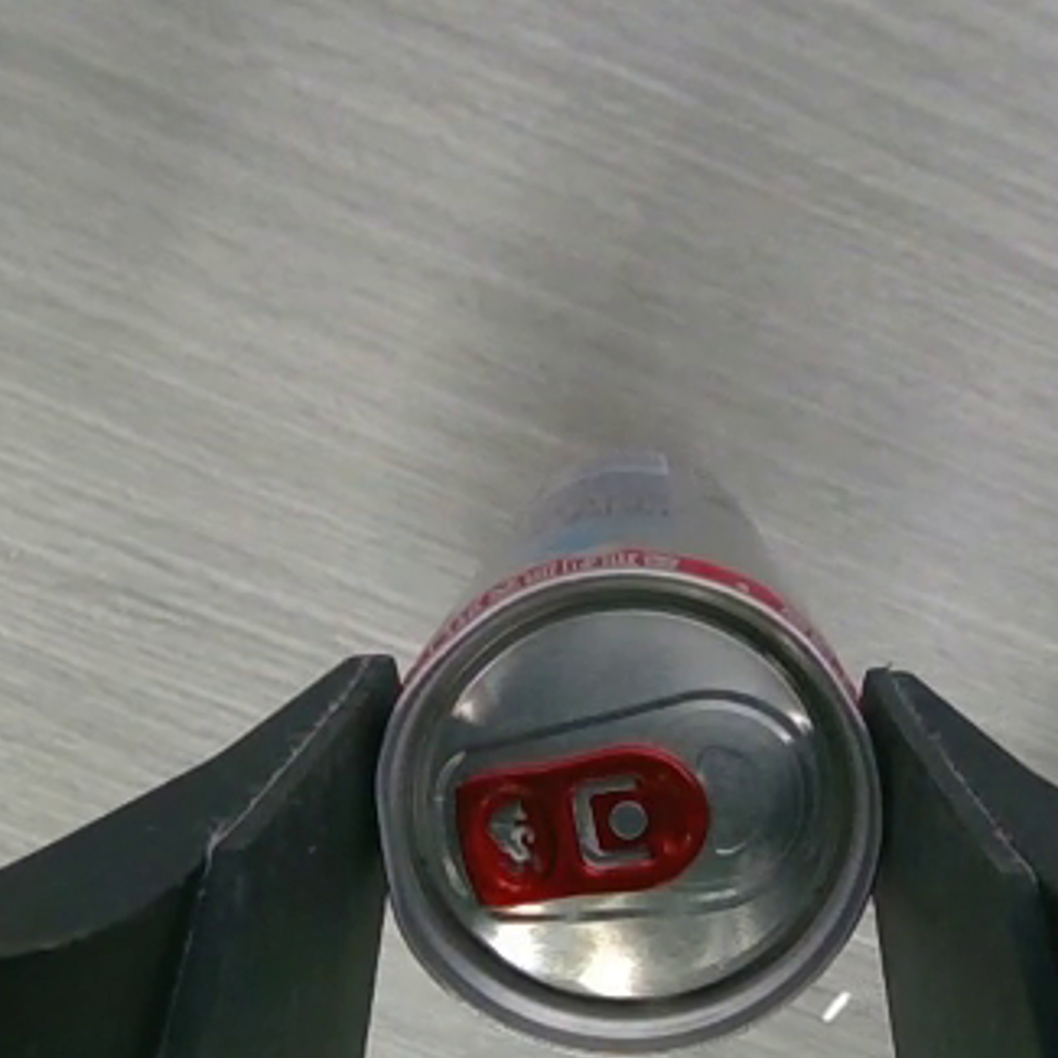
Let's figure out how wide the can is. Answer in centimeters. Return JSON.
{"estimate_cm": 5.1}

